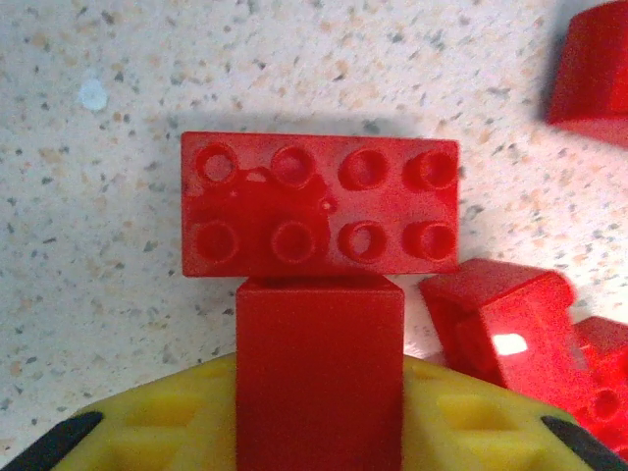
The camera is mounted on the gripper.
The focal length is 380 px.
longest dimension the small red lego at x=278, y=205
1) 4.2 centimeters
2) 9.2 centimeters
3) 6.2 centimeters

3

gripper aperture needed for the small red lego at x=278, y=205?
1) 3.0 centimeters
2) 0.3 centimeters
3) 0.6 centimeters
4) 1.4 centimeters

1

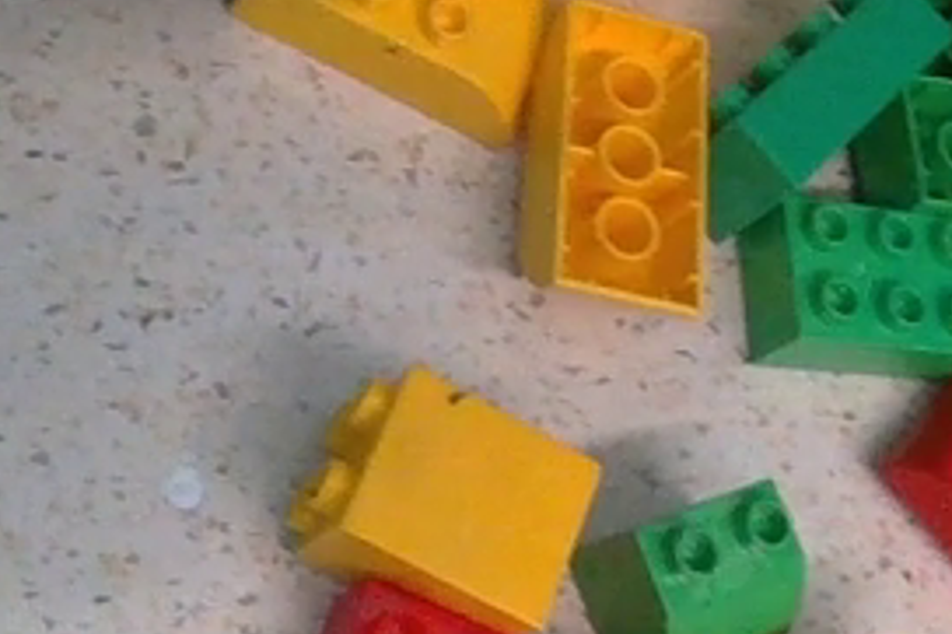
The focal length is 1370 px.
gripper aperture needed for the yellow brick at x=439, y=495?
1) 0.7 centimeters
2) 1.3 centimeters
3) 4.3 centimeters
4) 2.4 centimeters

3

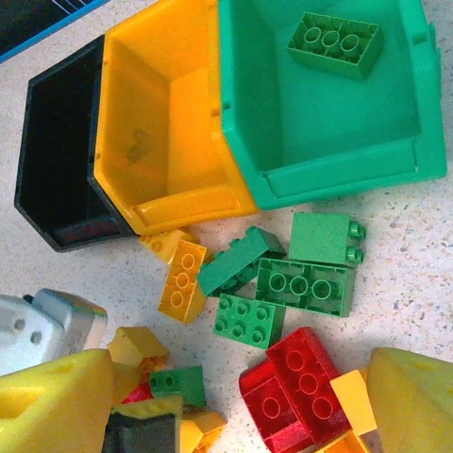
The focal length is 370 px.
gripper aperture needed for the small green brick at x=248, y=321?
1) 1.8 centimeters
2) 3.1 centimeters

2

